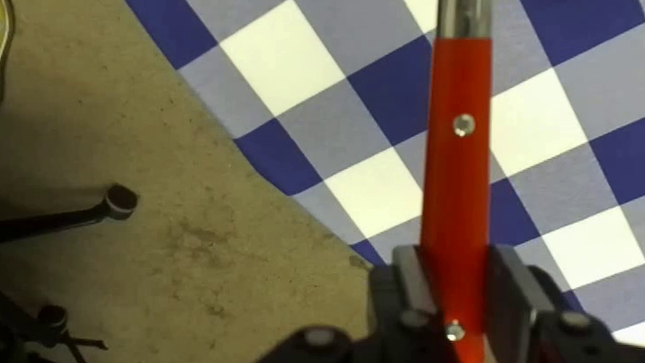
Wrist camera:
How far is point 338,82 beyond the handle at 459,146 as seen from the camera?
Answer: 15.5 centimeters more distance.
Is point 168,132 or is point 259,17 the farther one from the camera?
Answer: That would be point 168,132.
I want to know how far point 323,285 is from the camera.
Answer: I'd estimate 136.4 centimeters.
Find the distance between point 253,295 and the camera.
Answer: It's 140.7 centimeters away.
Is point 483,237 nearer to the camera than point 555,175, or the other way round?
Answer: Point 483,237, by the look of it.
Work out how far the handle at 459,146 is from point 323,285.
Answer: About 123.1 centimeters.
